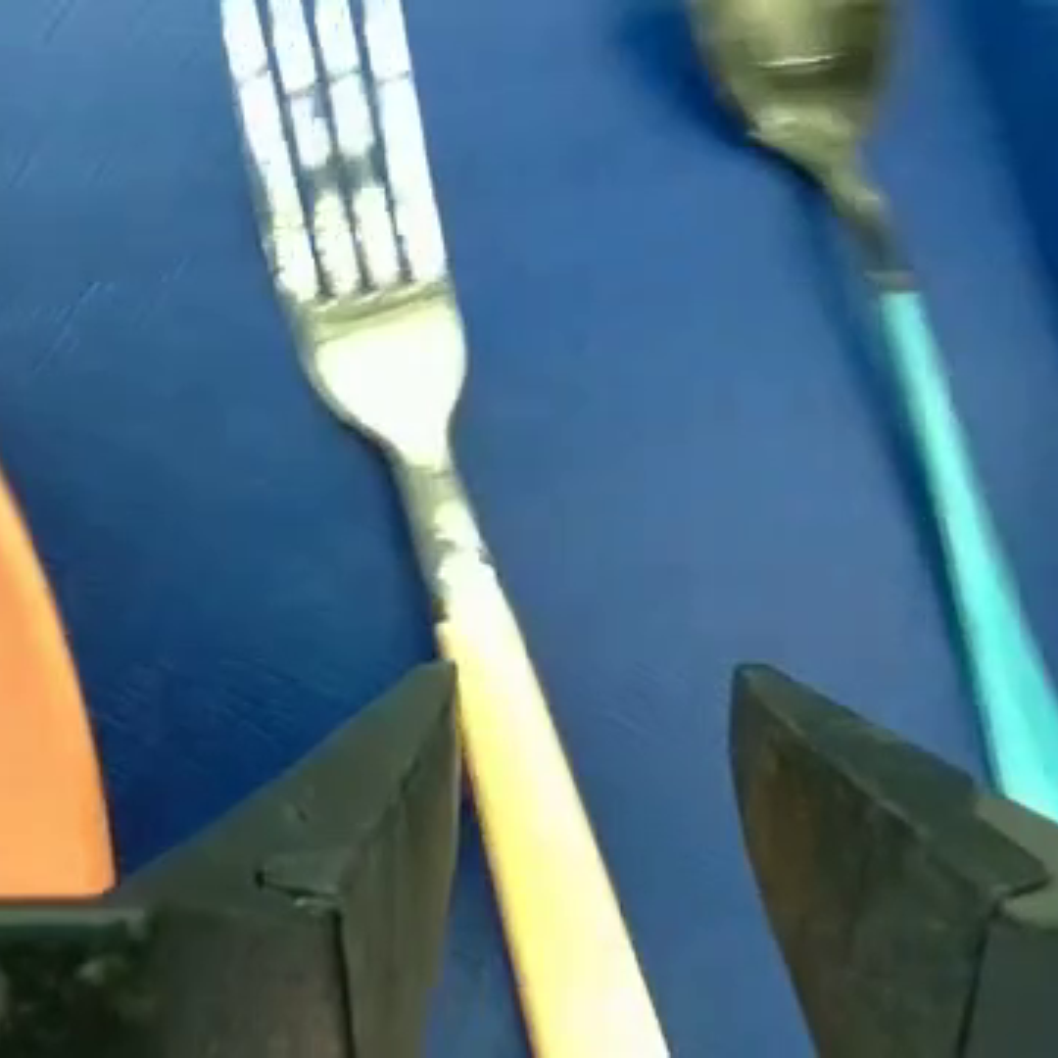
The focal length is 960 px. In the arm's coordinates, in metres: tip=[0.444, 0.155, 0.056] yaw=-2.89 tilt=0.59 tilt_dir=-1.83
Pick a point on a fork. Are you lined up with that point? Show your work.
Fork: pixel (371, 327)
Spot straight below the gripper: (499, 702)
Offset right in the picture: about -0.020 m
Offset up in the picture: about 0.059 m
Picture right, in the arm's axes = (cos(yaw), sin(yaw)) = (cos(-2.89), sin(-2.89)) = (-0.969, -0.249)
Picture up, in the arm's axes = (-sin(yaw), cos(yaw)) = (0.249, -0.969)
Move = offset right * picture right + offset up * picture up = -0.020 * (-0.969, -0.249) + 0.059 * (0.249, -0.969) = (0.034, -0.052) m
New position = tip + move = (0.444, 0.155) + (0.034, -0.052) = (0.478, 0.103) m
Length of the move = sqrt(0.034^2 + (-0.052)^2) = 0.062 m
Lined up (within 0.02 m)? 0.062 >= 0.02, so no
